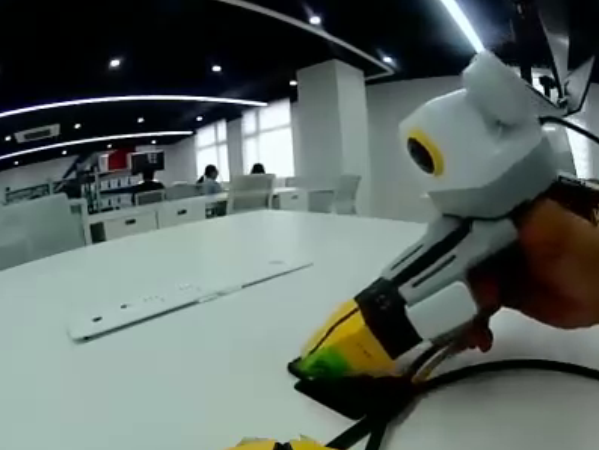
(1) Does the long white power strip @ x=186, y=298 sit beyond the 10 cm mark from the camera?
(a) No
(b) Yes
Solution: (b) Yes
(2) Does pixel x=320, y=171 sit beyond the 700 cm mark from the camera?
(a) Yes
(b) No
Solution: (b) No
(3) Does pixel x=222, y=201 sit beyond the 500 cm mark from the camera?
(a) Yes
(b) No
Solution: (b) No
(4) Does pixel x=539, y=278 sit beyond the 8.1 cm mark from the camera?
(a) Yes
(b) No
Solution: (a) Yes
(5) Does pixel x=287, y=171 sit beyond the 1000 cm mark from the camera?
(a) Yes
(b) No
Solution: (b) No
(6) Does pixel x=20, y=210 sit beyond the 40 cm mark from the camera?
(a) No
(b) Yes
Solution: (b) Yes
